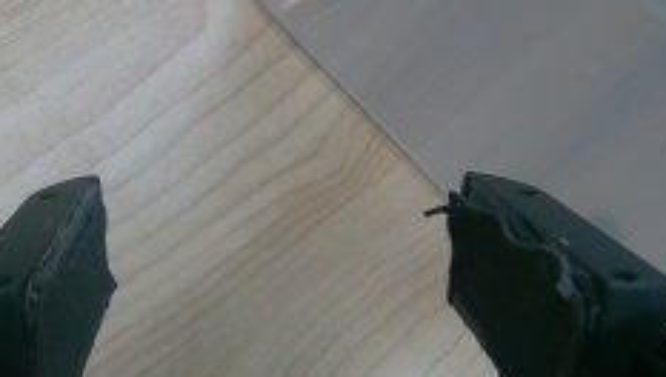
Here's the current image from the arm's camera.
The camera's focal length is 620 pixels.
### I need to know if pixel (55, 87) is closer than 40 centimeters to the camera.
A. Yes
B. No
A.

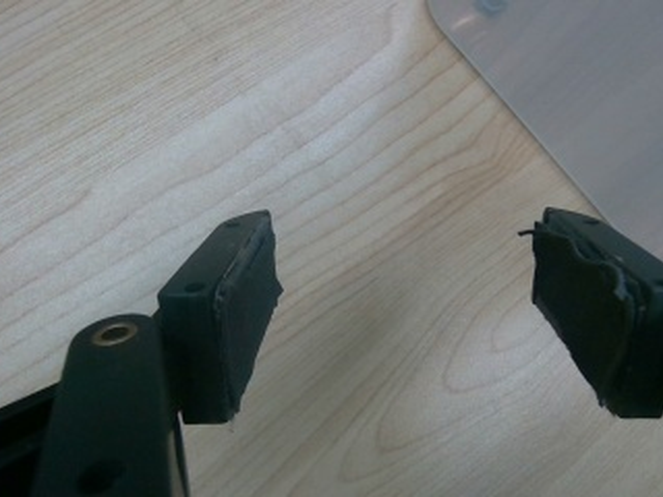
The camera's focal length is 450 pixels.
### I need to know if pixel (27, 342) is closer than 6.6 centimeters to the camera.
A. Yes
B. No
B.

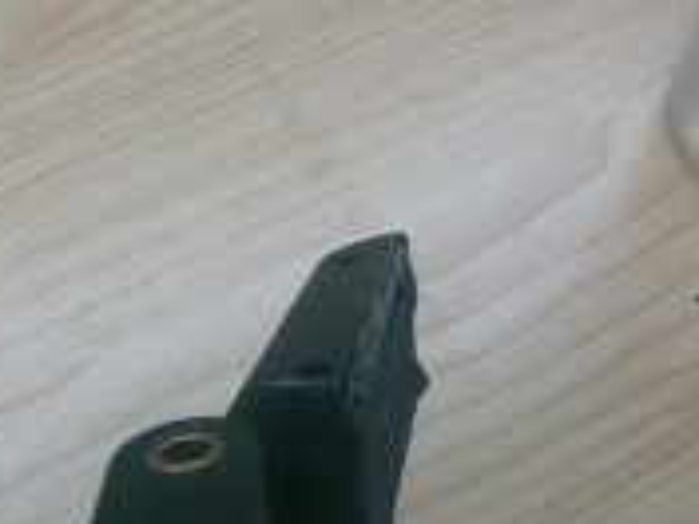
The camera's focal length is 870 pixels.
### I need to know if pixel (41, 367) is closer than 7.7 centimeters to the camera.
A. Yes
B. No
B.

